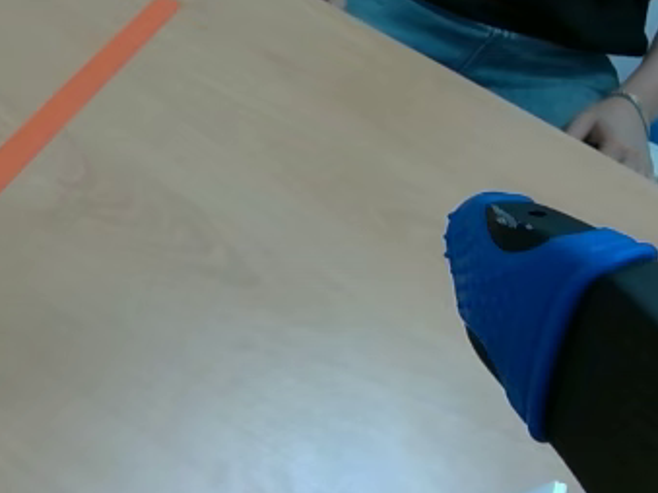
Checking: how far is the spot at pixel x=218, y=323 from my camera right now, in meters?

0.418 metres

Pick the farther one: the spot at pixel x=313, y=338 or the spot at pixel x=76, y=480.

the spot at pixel x=313, y=338

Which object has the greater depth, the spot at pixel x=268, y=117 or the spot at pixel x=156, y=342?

the spot at pixel x=268, y=117

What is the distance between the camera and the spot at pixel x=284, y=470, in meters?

0.386 metres

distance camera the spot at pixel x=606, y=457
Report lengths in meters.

0.092 metres

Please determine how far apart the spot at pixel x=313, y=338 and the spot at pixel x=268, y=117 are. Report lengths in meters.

0.168 metres

